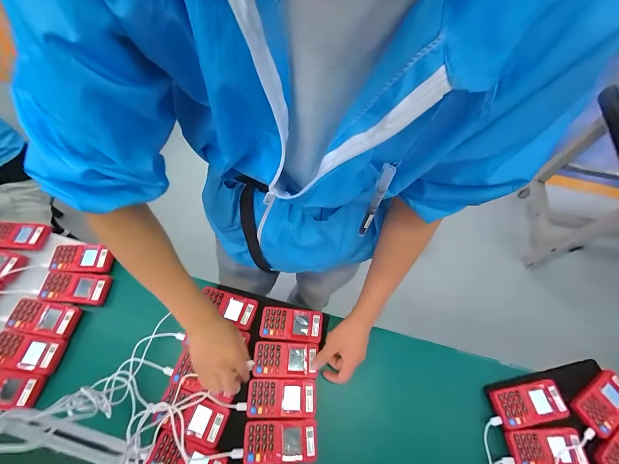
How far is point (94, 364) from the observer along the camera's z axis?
23.28 inches

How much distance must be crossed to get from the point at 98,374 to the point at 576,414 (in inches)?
35.96

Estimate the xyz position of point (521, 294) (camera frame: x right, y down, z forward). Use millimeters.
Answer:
(1298, 384, 1795)

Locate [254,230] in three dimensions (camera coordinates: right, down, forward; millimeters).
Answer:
(-86, -3, 459)

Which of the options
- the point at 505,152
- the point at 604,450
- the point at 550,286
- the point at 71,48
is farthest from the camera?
the point at 550,286

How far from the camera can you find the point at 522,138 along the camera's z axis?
0.836ft

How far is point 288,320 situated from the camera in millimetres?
589

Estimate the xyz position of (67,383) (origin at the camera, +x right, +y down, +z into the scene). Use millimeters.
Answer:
(-454, 284, 549)

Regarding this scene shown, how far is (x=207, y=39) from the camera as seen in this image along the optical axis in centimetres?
19.3

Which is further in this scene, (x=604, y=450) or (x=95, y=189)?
(x=604, y=450)

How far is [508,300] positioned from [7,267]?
2.280 metres

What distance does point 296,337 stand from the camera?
0.571m

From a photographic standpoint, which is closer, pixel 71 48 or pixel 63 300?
pixel 71 48

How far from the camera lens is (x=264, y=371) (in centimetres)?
53.7

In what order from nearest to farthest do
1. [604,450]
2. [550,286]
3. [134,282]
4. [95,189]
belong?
1. [95,189]
2. [604,450]
3. [134,282]
4. [550,286]

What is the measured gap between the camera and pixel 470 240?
215.2cm

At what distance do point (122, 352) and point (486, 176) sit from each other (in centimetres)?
74.9

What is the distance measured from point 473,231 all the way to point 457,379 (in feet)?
6.000

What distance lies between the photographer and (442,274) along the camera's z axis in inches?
86.86

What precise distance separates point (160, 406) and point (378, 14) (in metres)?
0.594

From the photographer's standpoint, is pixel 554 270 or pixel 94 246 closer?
pixel 94 246

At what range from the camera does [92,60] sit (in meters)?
0.204

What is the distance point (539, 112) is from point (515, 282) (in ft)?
6.583
